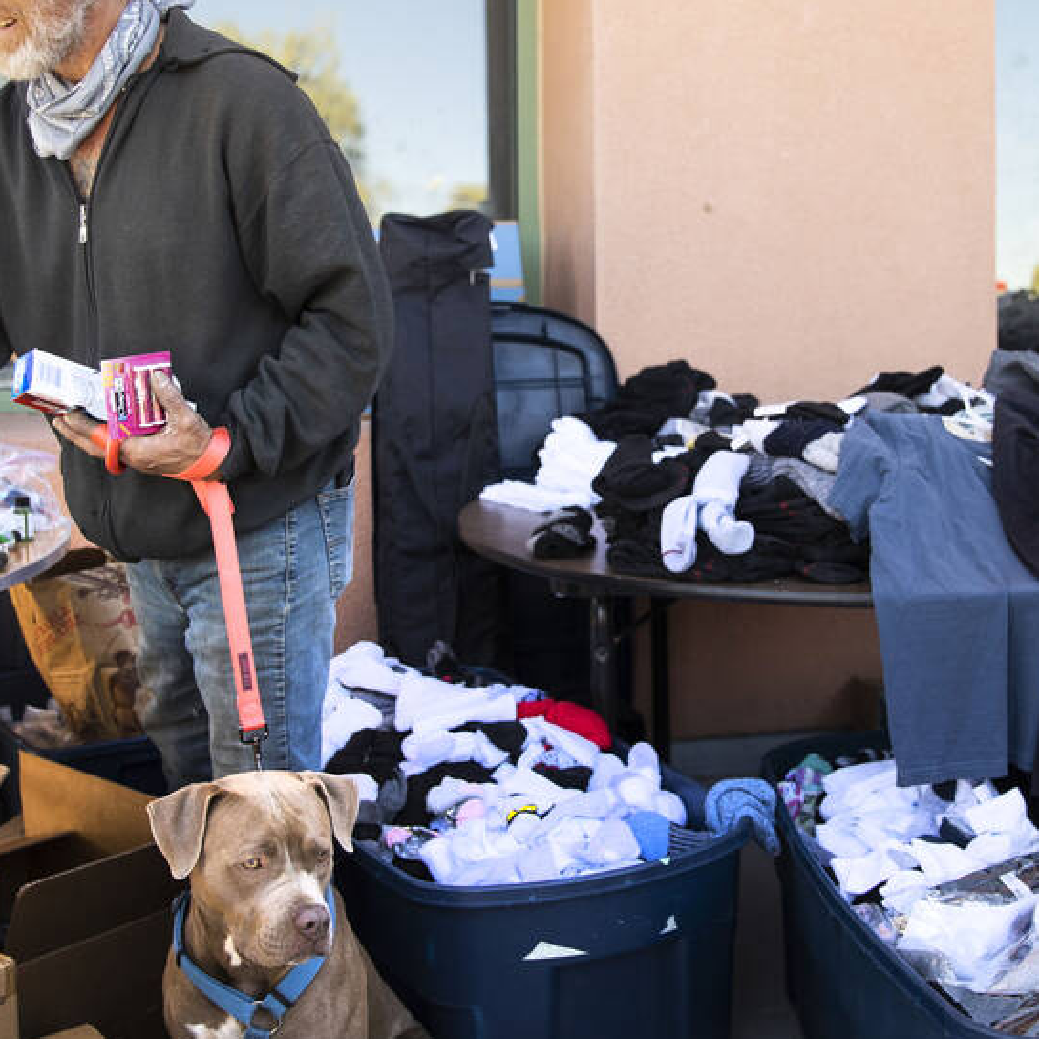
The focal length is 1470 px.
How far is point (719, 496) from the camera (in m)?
3.307
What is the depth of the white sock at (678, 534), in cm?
320.5
